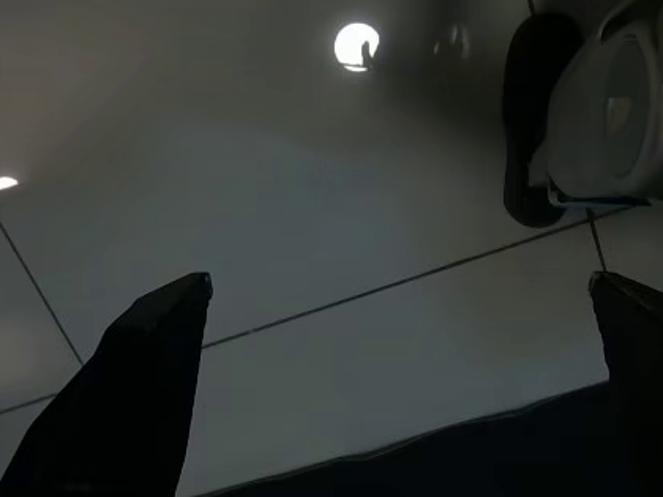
Are the camera and the spot at (x=201, y=311) separated by more than 7.5 centimeters? (Y/N) Y
If I'm looking through this camera, how far away is the spot at (x=505, y=426)? Roughly 72.4 centimeters.
Need to know if the spot at (x=292, y=198) is further from the camera than the spot at (x=311, y=452). (Y/N) N
Determine the distance from the spot at (x=419, y=7) to the spot at (x=292, y=198). 21.6 centimeters
Find the distance between the spot at (x=542, y=403) and the spot at (x=311, y=452). Roughly 26.6 centimeters.
Tell me how far into the scene the spot at (x=542, y=403) sits, measured from the camera. About 69.9 centimeters.
